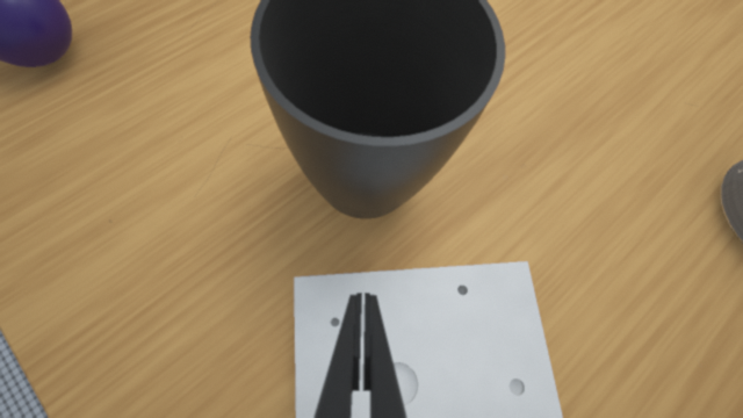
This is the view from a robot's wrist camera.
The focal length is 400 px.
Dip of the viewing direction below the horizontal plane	68°
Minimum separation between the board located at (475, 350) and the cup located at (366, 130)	3.3 centimetres
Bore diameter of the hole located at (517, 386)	0.8 centimetres
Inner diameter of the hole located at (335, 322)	0.5 centimetres
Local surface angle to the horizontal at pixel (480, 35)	88°
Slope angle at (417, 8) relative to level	86°
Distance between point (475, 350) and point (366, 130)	15.3 centimetres
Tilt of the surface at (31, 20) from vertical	28°
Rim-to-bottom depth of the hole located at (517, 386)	0.3 centimetres
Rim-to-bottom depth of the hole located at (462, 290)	0.7 centimetres
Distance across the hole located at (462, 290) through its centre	0.6 centimetres
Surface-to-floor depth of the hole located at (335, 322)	0.6 centimetres
